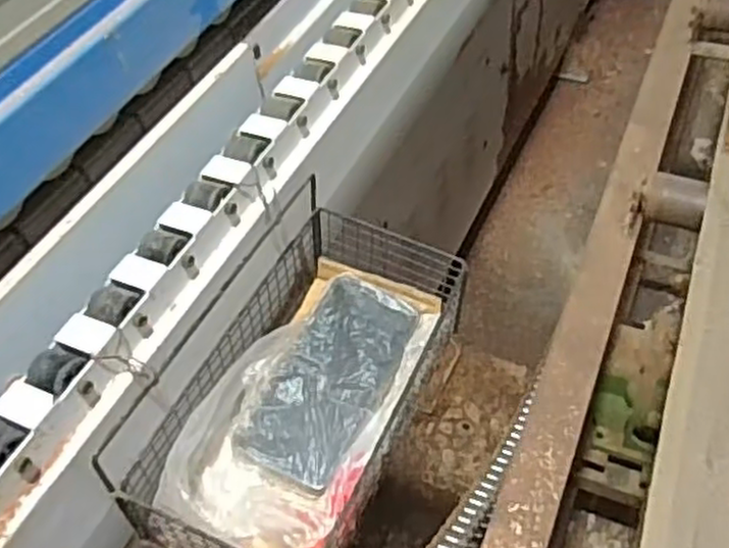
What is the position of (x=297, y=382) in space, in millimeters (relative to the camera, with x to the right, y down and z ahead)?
(-50, 80, 556)

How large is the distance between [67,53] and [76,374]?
207mm

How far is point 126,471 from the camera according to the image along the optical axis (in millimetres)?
452

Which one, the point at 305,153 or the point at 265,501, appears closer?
the point at 265,501

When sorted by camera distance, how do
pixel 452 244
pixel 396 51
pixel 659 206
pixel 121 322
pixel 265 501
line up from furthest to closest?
1. pixel 452 244
2. pixel 659 206
3. pixel 396 51
4. pixel 265 501
5. pixel 121 322

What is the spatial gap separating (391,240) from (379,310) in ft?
0.186

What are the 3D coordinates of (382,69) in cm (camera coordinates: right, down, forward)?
(1.6, -18.1, 65.9)

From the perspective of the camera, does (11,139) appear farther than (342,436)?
No

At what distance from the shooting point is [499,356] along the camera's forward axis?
1.512 m

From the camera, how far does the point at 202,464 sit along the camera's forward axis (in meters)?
0.526

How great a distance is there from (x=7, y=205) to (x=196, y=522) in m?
0.227

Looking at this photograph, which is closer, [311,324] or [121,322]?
[121,322]

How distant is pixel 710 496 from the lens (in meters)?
0.552

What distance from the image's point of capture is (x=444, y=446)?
1.365m

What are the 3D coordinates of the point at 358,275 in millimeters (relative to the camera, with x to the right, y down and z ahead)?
(-5, 1, 616)

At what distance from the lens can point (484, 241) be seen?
1670 mm

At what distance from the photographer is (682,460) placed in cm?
56.9

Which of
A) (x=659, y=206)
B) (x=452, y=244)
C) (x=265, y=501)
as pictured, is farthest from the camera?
(x=452, y=244)

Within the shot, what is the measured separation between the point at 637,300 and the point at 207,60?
1095 millimetres

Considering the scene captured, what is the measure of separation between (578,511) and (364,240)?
869 millimetres

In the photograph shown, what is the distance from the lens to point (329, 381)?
21.90 inches

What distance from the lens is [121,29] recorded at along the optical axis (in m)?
0.509

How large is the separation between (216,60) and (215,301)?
9.30 inches
